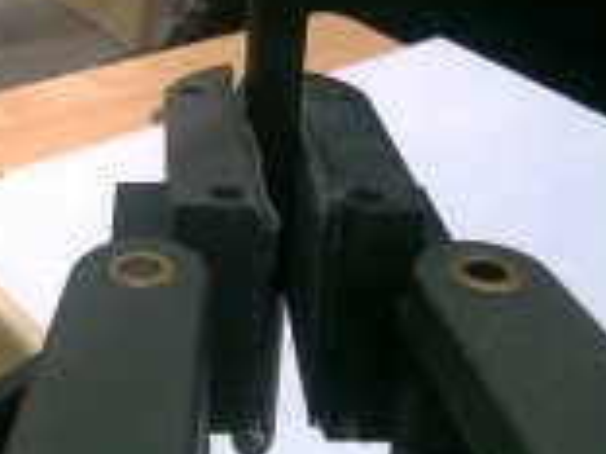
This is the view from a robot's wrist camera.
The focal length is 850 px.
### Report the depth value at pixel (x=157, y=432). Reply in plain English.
Close to 5.7cm.

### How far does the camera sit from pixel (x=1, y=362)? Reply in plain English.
I'd say 17.9cm.

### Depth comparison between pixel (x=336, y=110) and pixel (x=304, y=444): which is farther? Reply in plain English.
Pixel (x=304, y=444) is farther.

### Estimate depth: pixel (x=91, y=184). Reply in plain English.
Depth: 40.6cm.

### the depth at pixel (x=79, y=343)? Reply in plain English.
Its depth is about 6.4cm.

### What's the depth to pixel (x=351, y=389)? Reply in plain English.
That's 8.9cm.

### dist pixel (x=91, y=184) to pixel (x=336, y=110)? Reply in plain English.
Just about 32.5cm.

